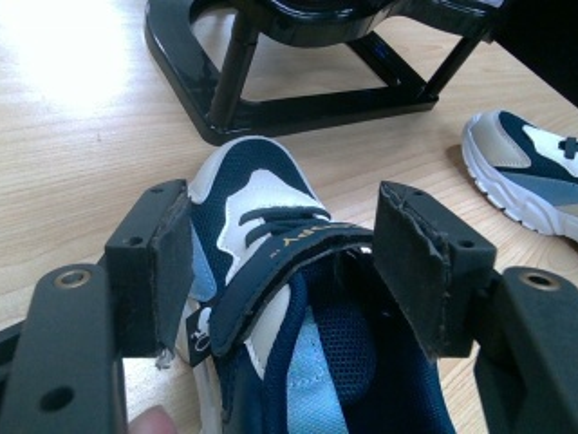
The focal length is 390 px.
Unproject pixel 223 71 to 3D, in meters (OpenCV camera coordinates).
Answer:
(-0.042, -0.091, 0.243)

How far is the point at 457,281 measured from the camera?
0.260ft

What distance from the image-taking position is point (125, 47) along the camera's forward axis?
0.302m

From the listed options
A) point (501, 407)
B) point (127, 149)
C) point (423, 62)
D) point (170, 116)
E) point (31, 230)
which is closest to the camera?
point (501, 407)

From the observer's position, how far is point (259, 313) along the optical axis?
0.410 ft

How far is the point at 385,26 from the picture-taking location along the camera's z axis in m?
0.510

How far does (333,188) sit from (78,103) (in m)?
0.186

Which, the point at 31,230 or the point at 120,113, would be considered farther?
the point at 120,113

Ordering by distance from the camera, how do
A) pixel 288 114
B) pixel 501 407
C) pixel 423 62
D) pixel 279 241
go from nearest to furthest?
1. pixel 501 407
2. pixel 279 241
3. pixel 288 114
4. pixel 423 62

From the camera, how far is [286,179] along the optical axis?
0.214 m

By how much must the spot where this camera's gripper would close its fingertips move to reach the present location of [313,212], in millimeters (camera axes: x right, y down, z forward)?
(10, -4, 76)

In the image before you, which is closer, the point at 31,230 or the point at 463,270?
the point at 463,270

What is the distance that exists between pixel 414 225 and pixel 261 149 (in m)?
0.141

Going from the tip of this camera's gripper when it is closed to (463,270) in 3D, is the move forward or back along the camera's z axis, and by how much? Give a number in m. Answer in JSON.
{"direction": "back", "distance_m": 0.034}

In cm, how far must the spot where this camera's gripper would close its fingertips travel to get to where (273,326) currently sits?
3.6

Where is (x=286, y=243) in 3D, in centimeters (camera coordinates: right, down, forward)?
(-0.1, 0.9, 13.5)

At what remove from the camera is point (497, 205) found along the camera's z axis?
1.154 ft

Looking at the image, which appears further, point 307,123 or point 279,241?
point 307,123

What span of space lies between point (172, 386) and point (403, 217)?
138mm

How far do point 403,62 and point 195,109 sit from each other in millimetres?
266

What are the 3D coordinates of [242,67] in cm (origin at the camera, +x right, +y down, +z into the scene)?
(-2.9, -9.1, 23.8)

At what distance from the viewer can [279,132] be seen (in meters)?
0.302

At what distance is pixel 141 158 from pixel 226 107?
0.214 ft

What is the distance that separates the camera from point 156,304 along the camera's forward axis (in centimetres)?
7.7

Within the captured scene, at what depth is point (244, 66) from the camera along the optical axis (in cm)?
23.7

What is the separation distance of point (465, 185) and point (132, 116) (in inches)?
11.14

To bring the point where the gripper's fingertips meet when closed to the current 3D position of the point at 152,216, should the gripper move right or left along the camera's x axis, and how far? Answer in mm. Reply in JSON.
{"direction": "left", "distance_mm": 31}
